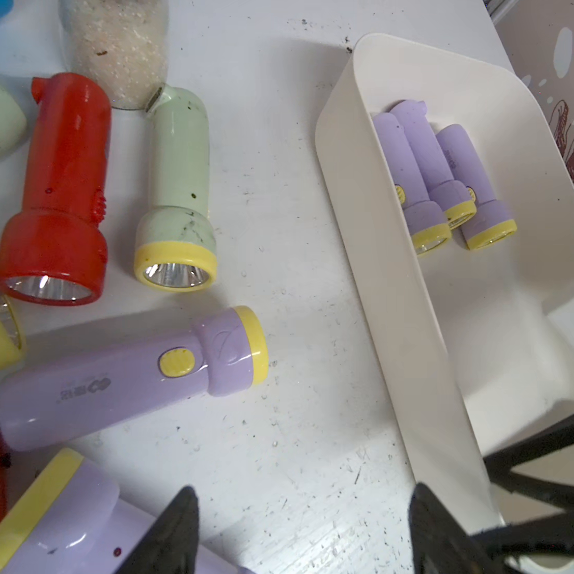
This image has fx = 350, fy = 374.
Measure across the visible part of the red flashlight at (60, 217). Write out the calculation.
Physical size: about 12.1 cm
Edge pixels: (43, 303), (89, 79)
Size in the image = sqrt((89 - 43)^2 + (303 - 79)^2) = 229 px
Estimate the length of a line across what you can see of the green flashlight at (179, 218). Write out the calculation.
Physical size: about 12.1 cm
Edge pixels: (174, 291), (188, 90)
Size in the image = sqrt((188 - 174)^2 + (291 - 90)^2) = 201 px
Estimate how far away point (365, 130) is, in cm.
23.5
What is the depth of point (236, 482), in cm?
21.1
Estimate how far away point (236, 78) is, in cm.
29.2
